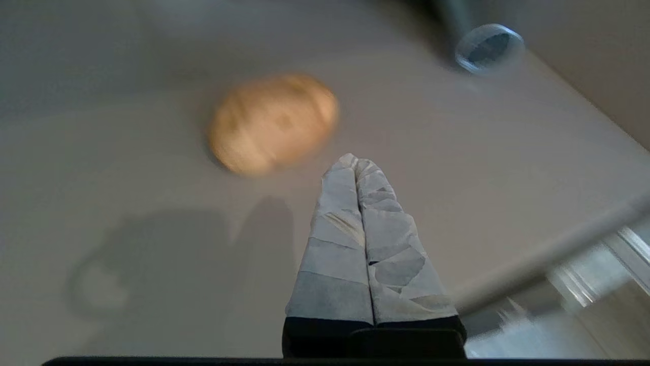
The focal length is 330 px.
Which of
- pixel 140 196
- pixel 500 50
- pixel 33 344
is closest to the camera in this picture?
pixel 33 344

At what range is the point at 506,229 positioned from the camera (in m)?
0.26

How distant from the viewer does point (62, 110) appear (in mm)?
302

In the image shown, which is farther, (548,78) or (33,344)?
(548,78)

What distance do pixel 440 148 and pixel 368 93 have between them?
95 millimetres

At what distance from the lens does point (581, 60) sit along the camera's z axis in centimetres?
33.3

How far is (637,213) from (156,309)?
0.38m

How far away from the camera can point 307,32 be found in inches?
15.53

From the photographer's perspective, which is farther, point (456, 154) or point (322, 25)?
point (322, 25)

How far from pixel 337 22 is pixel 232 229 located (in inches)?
11.80

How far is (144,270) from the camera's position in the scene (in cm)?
21.6

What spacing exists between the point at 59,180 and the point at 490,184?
0.35m

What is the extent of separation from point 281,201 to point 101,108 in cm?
20.1

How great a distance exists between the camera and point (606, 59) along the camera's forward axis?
0.31 metres

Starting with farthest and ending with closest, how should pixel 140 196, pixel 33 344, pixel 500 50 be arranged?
pixel 500 50
pixel 140 196
pixel 33 344

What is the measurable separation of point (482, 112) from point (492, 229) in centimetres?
13.8

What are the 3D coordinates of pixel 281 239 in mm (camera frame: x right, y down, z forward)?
(-31, 37, 236)

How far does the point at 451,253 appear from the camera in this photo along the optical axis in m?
0.24

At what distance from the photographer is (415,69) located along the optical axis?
0.37 meters

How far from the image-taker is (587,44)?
1.061 ft

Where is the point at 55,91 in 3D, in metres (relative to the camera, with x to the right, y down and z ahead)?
(-0.261, -0.093, 0.317)

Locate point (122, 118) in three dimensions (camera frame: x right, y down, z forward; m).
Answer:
(-0.185, -0.063, 0.300)

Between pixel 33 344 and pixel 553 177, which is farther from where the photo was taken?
pixel 553 177
